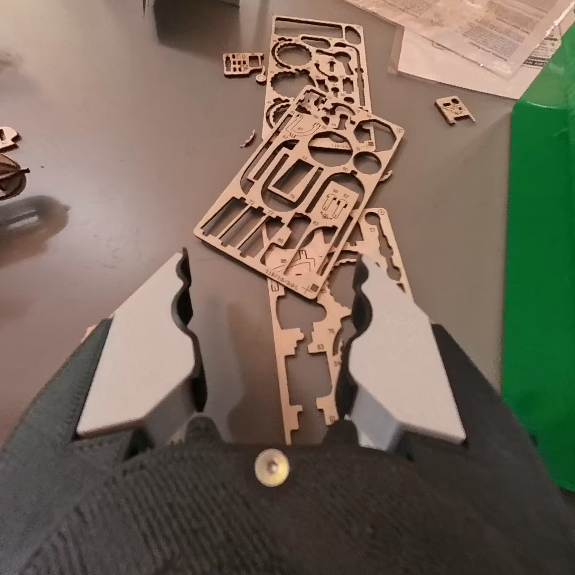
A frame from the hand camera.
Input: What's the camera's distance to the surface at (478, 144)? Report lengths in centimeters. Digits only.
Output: 23.3
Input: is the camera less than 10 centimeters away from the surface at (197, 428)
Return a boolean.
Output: True
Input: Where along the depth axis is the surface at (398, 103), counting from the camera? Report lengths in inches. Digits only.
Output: 9.5
